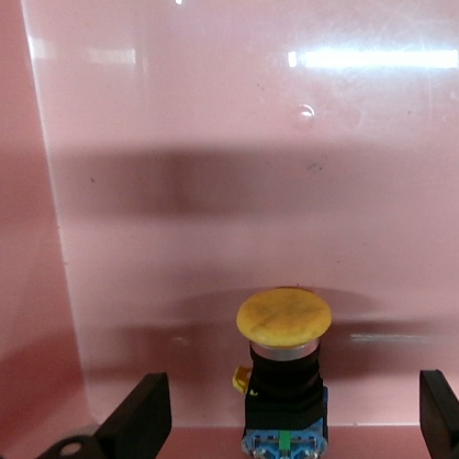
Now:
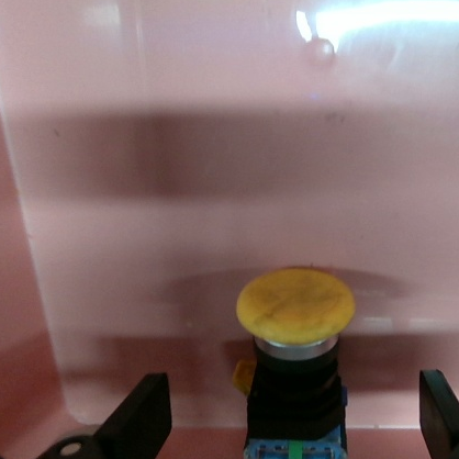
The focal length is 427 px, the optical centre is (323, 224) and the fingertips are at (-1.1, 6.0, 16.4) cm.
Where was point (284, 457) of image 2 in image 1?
[276, 446]
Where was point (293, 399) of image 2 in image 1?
[283, 393]
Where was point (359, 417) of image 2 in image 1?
[340, 416]
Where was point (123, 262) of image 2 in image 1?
[141, 282]
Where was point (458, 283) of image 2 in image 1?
[416, 297]
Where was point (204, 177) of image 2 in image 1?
[209, 208]
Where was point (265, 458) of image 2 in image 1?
[259, 447]
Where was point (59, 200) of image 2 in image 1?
[90, 227]
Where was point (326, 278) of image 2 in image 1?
[309, 295]
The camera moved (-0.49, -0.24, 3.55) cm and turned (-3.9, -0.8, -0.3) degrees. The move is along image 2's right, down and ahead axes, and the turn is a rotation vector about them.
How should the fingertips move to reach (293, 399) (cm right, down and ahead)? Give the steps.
Same point in image 1: (283, 393)
Lens distortion: small
Without the rotation = (283, 393) rotated by (3.9, 0.8, 0.3) degrees = (289, 360)
Disparity in y = 360 - 399 = -39 px
Pixels from centre = 360 - 224 = 136 px
Depth = (focal length * move down - pixels from centre * move ahead) / disparity = (427 * (-0.24) - 136 * 3.55) / (-39) = (-102.48 - 482.8) / (-39) = -585.28 / (-39) = 15.0 cm
Right of the camera = (x - centre x) * depth / focal length = (293 - 323) * 15.0 / 427 = -1.1 cm
Down from the camera = (y - centre y) * depth / focal length = (399 - 224) * 15.0 / 427 = 6.1 cm
From the fingertips = (right, down, depth) - fingertips = (-1.1, 6.1, 15.0) - (-1.1, 6.0, 16.4) = (0.0, 0.1, -1.4) cm
Would the fingertips close on that exact spot? yes
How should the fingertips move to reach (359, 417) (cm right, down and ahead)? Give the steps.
Same point in image 1: (340, 416)
Lens distortion: small
Without the rotation = (340, 416) rotated by (3.9, 0.8, 0.3) degrees = (345, 382)
Disparity in y = 382 - 417 = -35 px
Pixels from centre = 382 - 224 = 158 px
Depth = (focal length * move down - pixels from centre * move ahead) / disparity = (427 * (-0.24) - 158 * 3.55) / (-35) = (-102.48 - 560.9) / (-35) = -663.38 / (-35) = 19.0 cm
Right of the camera = (x - centre x) * depth / focal length = (359 - 323) * 19.0 / 427 = 1.6 cm
Down from the camera = (y - centre y) * depth / focal length = (417 - 224) * 19.0 / 427 = 8.6 cm
From the fingertips = (right, down, depth) - fingertips = (1.6, 8.6, 19.0) - (-1.1, 6.0, 16.4) = (2.7, 2.6, 2.6) cm
Would the fingertips close on that exact spot? no
